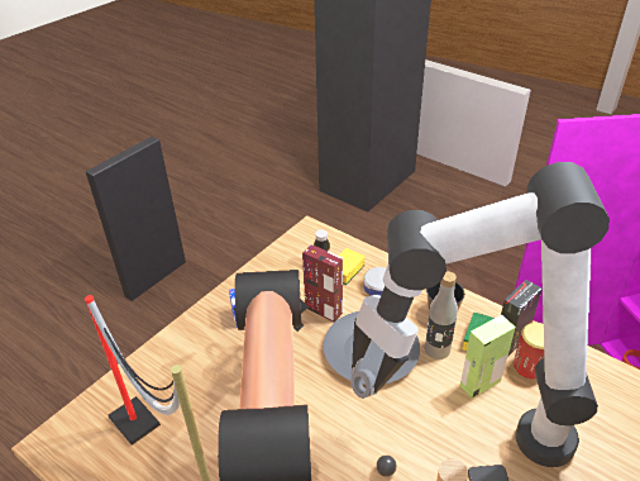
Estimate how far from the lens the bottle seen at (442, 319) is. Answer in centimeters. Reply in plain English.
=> The bottle seen at (442, 319) is at a depth of 132 centimeters.
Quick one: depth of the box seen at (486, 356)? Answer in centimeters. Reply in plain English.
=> Measured from the camera, the box seen at (486, 356) is 124 centimeters away.
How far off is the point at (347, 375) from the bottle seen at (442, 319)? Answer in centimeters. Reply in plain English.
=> distance from the bottle seen at (442, 319) to the point at (347, 375) is roughly 24 centimeters
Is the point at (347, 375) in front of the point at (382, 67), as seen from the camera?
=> yep
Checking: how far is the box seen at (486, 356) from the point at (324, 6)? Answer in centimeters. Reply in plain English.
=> The direct distance between the box seen at (486, 356) and the point at (324, 6) works out to 186 centimeters.
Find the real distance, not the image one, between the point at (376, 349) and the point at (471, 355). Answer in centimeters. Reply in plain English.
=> Measured in 3D, the distance from the point at (376, 349) to the point at (471, 355) is 24 centimeters.
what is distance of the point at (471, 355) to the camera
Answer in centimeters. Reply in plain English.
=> From the viewpoint of this photo, the point at (471, 355) is 126 centimeters away.
